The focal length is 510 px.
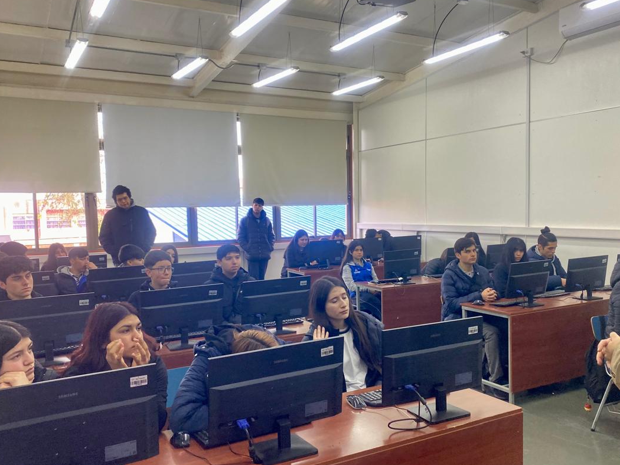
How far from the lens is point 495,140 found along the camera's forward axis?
702 centimetres

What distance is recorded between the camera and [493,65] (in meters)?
7.04

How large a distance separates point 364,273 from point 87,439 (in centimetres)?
457

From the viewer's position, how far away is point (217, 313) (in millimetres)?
3075

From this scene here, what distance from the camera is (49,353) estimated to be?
2.77 m

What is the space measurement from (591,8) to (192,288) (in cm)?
464

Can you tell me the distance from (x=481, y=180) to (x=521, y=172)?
67 cm

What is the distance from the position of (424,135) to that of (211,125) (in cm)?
346

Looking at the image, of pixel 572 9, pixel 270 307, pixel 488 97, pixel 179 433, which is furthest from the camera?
pixel 488 97

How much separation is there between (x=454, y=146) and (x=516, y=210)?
1501 millimetres

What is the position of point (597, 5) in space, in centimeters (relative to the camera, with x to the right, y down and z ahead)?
(260, -205, 462)

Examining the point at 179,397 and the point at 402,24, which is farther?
the point at 402,24

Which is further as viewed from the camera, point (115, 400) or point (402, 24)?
point (402, 24)

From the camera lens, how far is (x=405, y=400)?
190 cm

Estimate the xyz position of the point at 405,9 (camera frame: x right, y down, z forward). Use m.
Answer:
(1.15, -2.66, 6.17)

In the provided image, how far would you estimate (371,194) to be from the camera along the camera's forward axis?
9541 millimetres

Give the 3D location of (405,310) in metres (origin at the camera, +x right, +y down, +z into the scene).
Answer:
(1.00, 0.82, 5.36)

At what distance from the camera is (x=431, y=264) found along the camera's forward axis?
5.89 m

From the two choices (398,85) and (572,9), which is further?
(398,85)

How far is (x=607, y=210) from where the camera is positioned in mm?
5684

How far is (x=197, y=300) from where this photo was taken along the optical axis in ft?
10.0

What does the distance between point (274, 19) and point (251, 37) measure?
343 mm

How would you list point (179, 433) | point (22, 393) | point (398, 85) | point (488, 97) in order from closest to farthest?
1. point (22, 393)
2. point (179, 433)
3. point (488, 97)
4. point (398, 85)
